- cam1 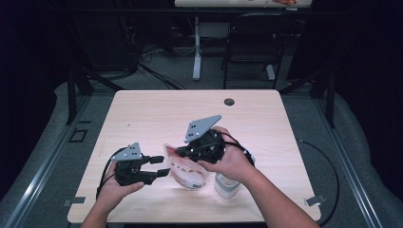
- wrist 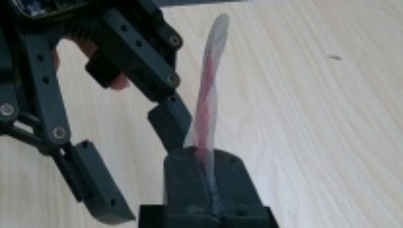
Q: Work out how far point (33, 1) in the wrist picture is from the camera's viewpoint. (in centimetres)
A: 17.7 centimetres.
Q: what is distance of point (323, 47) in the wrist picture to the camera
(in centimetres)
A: 50.3 centimetres.
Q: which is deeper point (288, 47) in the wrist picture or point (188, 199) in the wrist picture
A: Point (288, 47) in the wrist picture.
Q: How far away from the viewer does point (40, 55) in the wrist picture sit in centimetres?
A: 17.8 centimetres.
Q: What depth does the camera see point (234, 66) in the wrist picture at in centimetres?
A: 46.3 centimetres.
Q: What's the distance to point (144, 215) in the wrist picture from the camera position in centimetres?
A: 9.0 centimetres.
